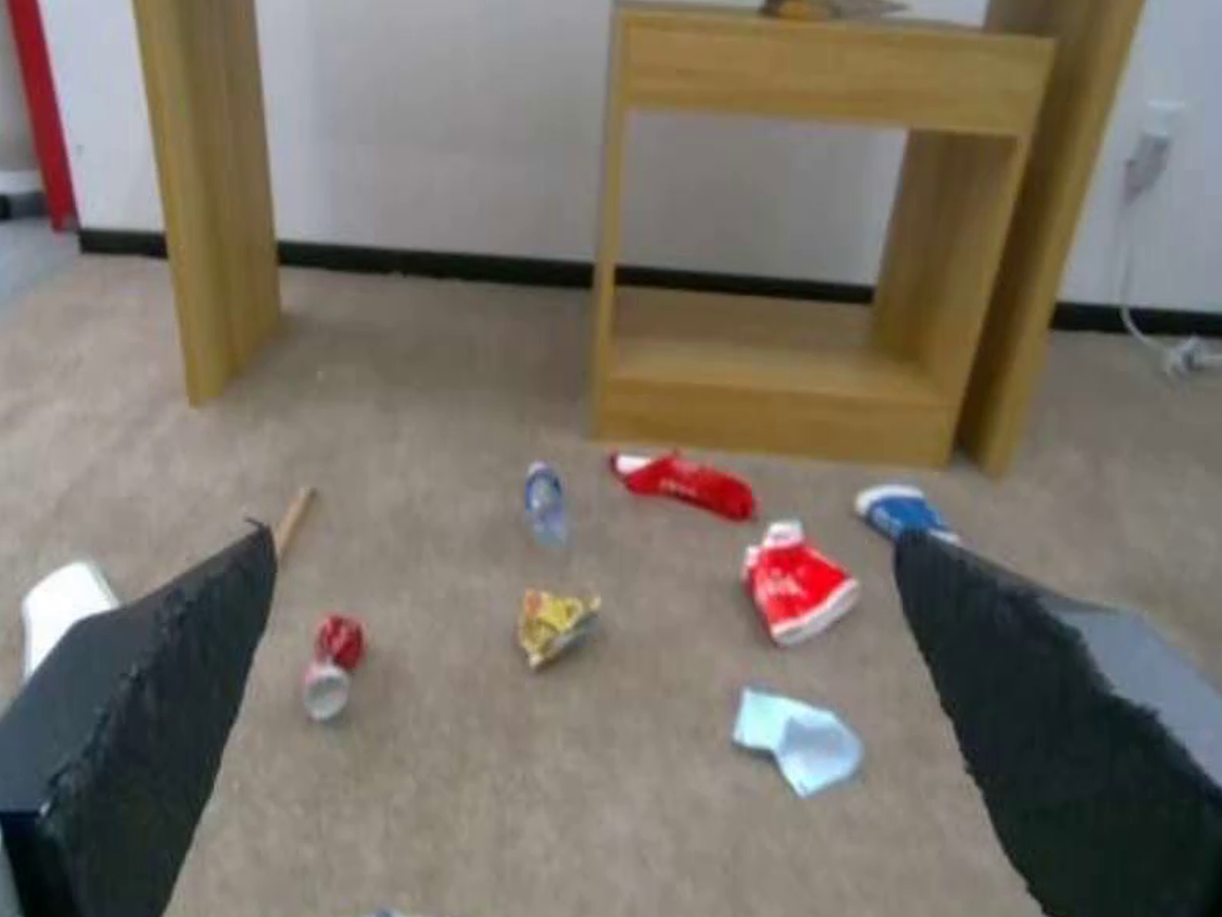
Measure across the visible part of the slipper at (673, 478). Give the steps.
True size ~ 22.0 cm
Endpoints: (609, 461), (755, 501)
Size in pixels = sqrt((755 - 609)**2 + (501 - 461)**2) = 151 px
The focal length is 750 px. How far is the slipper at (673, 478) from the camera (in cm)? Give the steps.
Distance from the camera = focal length * true size / size in pixels = 750 * 22.0 / 151 = 109.3 cm
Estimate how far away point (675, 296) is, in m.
1.493
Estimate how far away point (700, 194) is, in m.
1.691
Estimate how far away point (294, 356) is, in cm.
144.6
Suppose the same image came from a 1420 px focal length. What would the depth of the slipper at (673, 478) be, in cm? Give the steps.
Distance from the camera = focal length * true size / size in pixels = 1420 * 22.0 / 151 = 206.9 cm
